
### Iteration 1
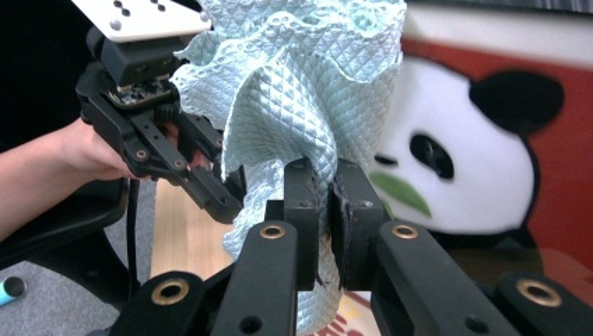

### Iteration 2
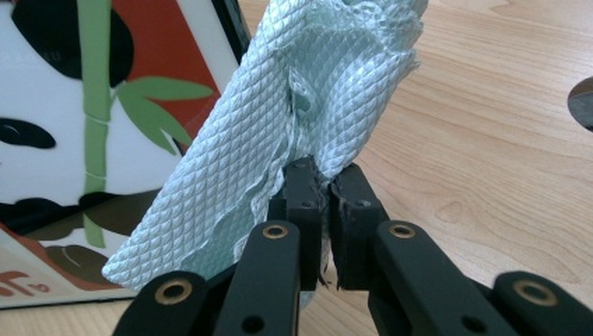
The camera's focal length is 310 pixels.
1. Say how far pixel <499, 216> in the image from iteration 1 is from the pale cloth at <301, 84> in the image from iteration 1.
About 7.4 centimeters, straight-line.
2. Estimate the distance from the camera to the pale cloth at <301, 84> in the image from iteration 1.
8.3 centimeters.
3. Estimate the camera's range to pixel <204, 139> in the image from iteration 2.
That's 8.1 centimeters.
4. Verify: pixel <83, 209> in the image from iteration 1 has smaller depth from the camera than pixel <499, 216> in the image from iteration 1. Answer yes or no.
no
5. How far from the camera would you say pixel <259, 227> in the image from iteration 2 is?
Somewhere near 7.2 centimeters.
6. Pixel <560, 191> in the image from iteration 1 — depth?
Depth: 8.1 centimeters.
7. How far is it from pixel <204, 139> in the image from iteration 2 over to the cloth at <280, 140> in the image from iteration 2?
The distance is about 2.2 centimeters.
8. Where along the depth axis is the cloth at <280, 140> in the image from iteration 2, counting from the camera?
9.0 centimeters, roughly.
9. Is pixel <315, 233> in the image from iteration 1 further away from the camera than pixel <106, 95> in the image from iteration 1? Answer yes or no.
no
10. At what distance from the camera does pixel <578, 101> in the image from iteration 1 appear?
Depth: 6.9 centimeters.
